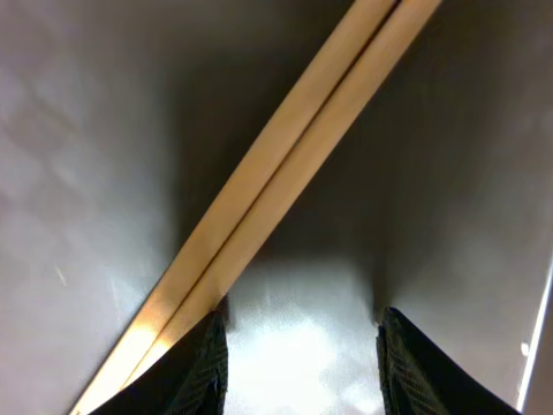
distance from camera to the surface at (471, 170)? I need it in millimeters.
approximately 88 mm
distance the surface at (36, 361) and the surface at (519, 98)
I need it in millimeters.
approximately 143 mm
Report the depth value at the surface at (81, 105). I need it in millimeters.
approximately 86 mm
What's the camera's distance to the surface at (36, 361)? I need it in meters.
approximately 0.108 m
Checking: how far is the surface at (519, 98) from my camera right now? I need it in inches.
approximately 3.2 in
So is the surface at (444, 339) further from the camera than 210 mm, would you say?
no
